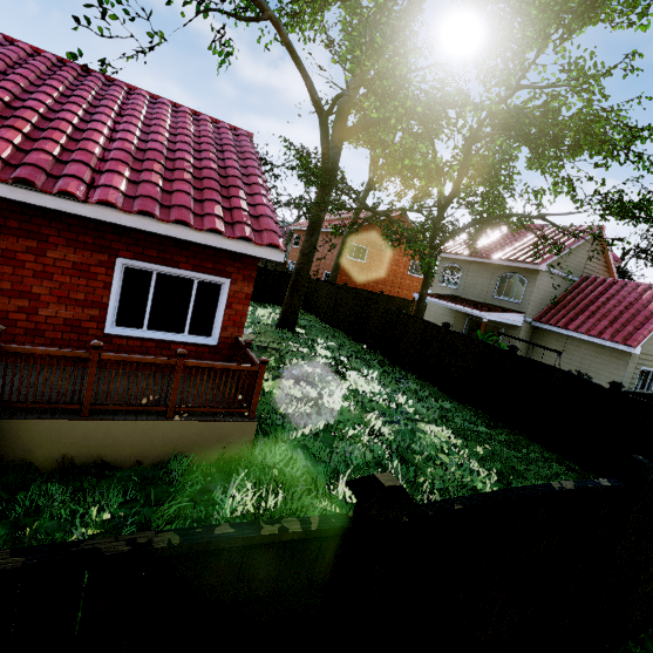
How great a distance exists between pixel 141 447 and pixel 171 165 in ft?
18.2

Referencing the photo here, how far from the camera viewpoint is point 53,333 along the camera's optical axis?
22.1 ft

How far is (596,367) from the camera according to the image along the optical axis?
18.1 metres

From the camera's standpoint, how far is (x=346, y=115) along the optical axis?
1697cm

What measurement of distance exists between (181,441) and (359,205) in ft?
85.1

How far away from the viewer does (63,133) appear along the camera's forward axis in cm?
687

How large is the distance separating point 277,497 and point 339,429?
2861 millimetres

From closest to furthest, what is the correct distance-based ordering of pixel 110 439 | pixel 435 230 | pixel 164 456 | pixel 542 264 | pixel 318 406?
pixel 110 439 → pixel 164 456 → pixel 318 406 → pixel 435 230 → pixel 542 264

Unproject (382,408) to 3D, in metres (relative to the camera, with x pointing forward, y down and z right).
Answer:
(10.88, 2.38, 1.67)

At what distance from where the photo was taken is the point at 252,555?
1863 millimetres

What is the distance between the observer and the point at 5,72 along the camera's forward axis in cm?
766

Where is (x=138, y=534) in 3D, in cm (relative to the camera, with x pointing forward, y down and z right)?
(165, 88, -79)

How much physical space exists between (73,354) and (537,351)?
2198cm

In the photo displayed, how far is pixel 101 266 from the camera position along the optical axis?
6763 mm

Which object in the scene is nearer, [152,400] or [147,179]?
[152,400]

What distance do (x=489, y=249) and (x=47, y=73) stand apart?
22.7 meters

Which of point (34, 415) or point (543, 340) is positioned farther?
point (543, 340)

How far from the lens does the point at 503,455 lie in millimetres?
9012

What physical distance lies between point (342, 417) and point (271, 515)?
13.4 feet

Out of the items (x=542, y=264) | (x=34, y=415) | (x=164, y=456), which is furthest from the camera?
(x=542, y=264)

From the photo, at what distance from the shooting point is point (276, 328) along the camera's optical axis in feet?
60.0

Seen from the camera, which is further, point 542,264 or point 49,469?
point 542,264

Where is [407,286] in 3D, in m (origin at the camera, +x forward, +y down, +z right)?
(36.51, -3.92, 8.08)
